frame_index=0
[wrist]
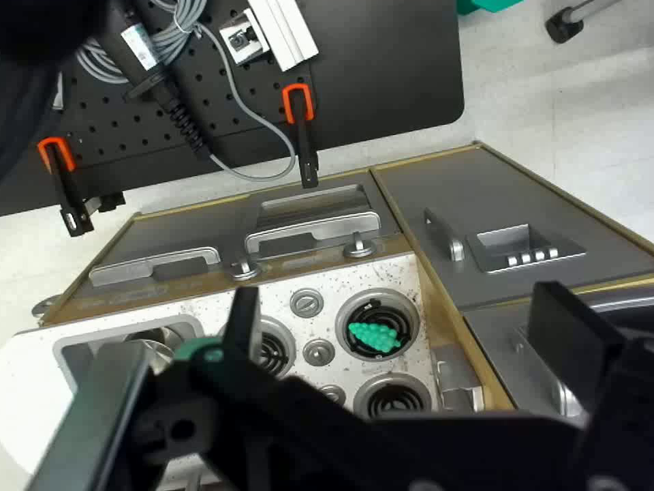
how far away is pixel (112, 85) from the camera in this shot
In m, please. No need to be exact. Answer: 0.51m
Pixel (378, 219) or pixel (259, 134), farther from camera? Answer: pixel (378, 219)
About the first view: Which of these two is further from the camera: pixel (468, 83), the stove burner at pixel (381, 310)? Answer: pixel (468, 83)
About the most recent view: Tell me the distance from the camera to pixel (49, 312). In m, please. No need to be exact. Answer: 0.85m
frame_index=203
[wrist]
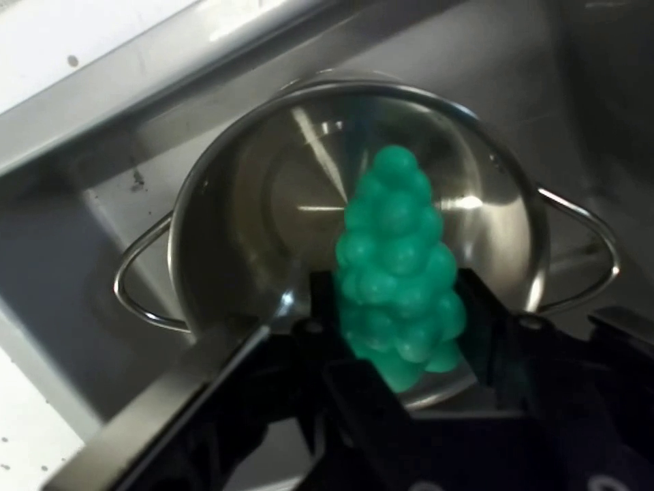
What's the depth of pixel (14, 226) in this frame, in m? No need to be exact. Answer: 0.19m
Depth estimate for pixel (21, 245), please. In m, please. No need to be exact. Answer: 0.19m
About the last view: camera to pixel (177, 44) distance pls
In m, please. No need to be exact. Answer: 0.14m
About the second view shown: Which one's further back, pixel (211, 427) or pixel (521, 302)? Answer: pixel (521, 302)
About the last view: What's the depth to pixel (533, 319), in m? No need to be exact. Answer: 0.13m
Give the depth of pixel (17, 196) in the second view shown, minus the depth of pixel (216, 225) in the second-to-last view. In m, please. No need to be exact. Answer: -0.91m
